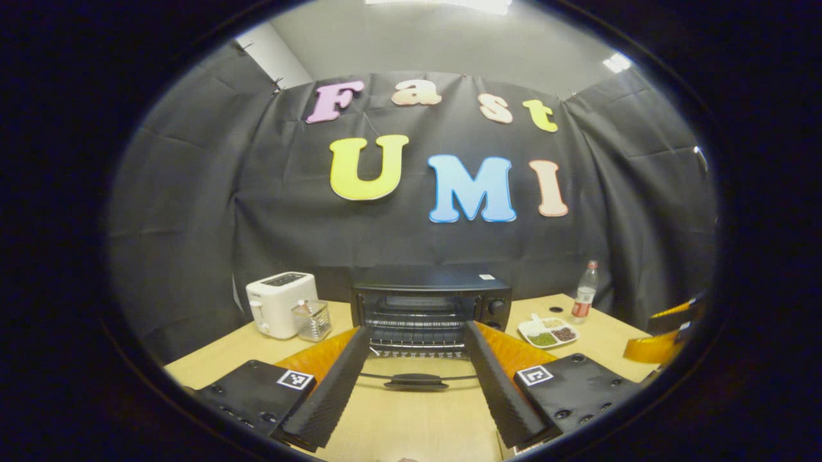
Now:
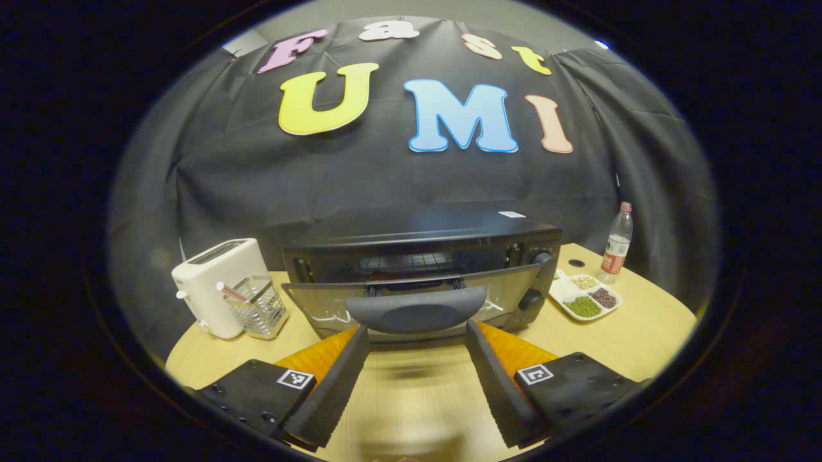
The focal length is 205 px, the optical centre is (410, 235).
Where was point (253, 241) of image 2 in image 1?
[311, 276]
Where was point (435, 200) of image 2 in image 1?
[446, 259]
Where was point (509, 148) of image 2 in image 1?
[508, 218]
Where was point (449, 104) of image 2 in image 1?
[462, 180]
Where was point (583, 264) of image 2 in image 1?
[561, 310]
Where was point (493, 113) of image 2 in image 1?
[498, 186]
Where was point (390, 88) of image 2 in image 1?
[418, 159]
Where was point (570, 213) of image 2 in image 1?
[560, 267]
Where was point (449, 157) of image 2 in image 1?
[460, 226]
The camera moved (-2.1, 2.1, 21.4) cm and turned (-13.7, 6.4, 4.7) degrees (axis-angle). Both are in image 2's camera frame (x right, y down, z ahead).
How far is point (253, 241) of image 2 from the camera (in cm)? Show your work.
Match in image 1: (311, 276)
Lens distortion: too large to triangulate
Estimated depth ≈ 38.2 cm
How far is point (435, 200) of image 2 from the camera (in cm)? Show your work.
Match in image 1: (446, 259)
Lens distortion: small
Corrected for the turn = (446, 259) rotated by (13.7, -6.4, -4.7) degrees = (423, 208)
Shift in x = 423 − 435 = -12 px
Pixels from centre = 423 − 410 = 13 px
Depth = (focal length × move right − pixels from centre × move ahead) ÷ shift = (205 × (-2.1) − 13 × 21.4) ÷ (-12) = (-430.5 − 278.2) ÷ (-12) = -708.7 ÷ (-12) = 59.1 cm
